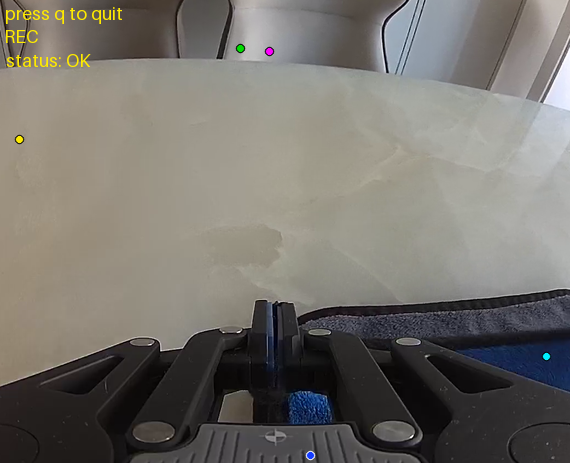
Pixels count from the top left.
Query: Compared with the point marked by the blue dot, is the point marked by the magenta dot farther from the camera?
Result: yep
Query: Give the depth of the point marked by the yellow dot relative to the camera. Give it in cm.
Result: around 29.4 centimetres
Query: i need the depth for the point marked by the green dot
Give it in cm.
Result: around 89.8 centimetres
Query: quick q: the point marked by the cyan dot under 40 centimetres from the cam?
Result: yep
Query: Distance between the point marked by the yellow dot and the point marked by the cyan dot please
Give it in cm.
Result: around 43.3 centimetres
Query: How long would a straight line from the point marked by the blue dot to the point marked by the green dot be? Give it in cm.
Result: around 96.4 centimetres
